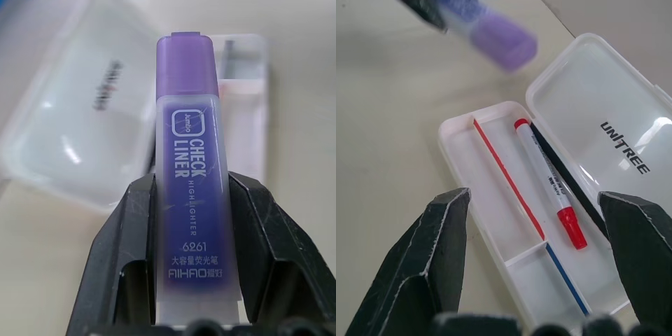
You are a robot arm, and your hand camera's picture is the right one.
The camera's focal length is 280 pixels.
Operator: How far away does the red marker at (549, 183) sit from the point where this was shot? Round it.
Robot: 0.23m
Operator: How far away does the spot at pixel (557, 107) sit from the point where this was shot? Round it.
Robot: 0.25m
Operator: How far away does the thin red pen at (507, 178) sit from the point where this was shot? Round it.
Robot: 0.23m
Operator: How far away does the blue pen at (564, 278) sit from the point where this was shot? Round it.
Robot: 0.19m
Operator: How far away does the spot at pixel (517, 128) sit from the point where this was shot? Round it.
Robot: 0.26m
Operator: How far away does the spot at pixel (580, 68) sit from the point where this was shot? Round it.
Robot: 0.24m
